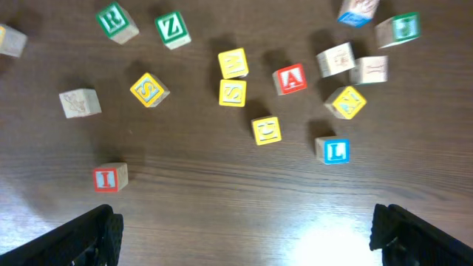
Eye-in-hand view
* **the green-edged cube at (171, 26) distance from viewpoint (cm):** 27.7
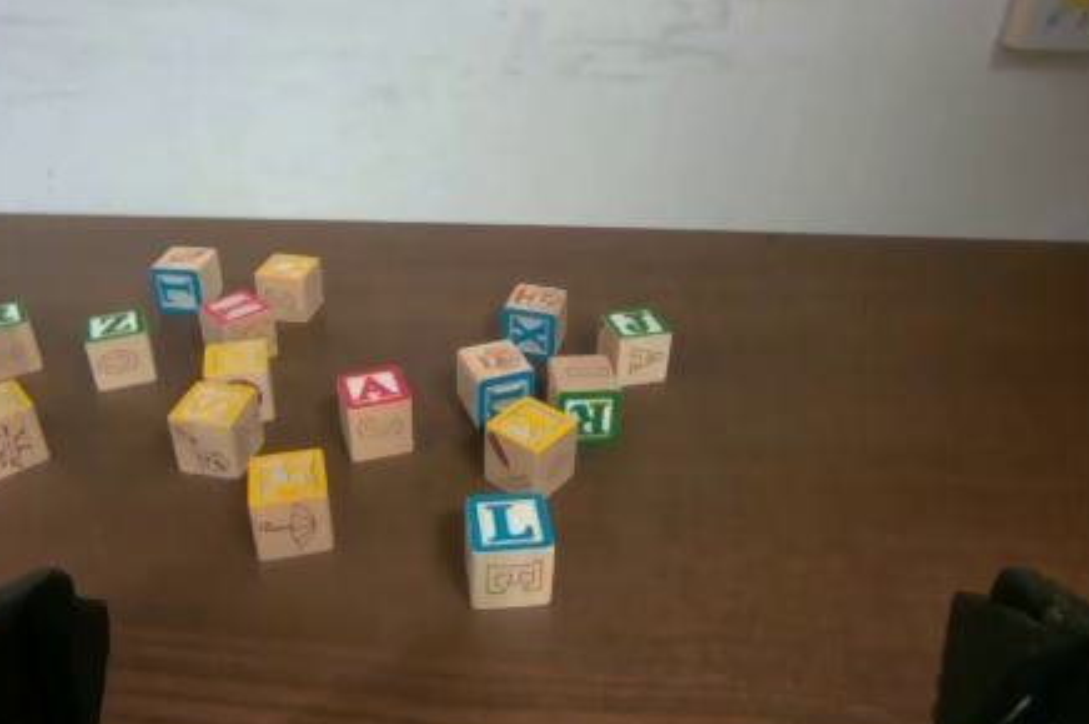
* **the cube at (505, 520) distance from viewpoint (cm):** 30.2
